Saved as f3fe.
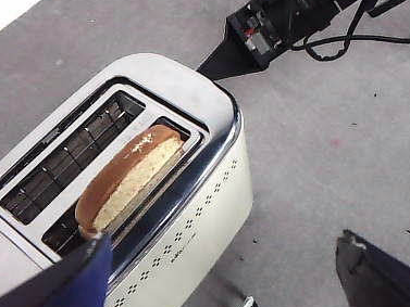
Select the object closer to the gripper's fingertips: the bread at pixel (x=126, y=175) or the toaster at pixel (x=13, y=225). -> the bread
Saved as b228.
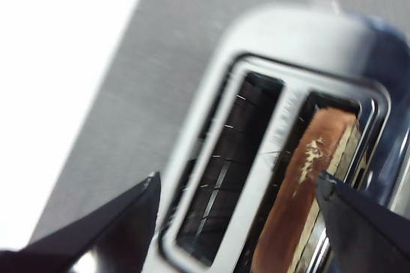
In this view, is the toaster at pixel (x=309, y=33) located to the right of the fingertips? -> yes
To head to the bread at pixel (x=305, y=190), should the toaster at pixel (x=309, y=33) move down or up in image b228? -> down
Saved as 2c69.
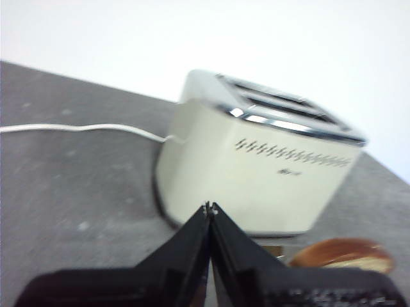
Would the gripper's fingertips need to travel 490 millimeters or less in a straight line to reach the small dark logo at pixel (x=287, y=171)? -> yes
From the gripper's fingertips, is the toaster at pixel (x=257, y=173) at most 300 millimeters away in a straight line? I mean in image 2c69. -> yes
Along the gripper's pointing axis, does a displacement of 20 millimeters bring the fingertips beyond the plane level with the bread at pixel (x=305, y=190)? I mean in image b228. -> no
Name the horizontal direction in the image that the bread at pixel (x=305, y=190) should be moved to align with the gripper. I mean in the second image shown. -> left
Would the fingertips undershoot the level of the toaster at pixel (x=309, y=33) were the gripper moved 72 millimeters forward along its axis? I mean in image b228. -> yes
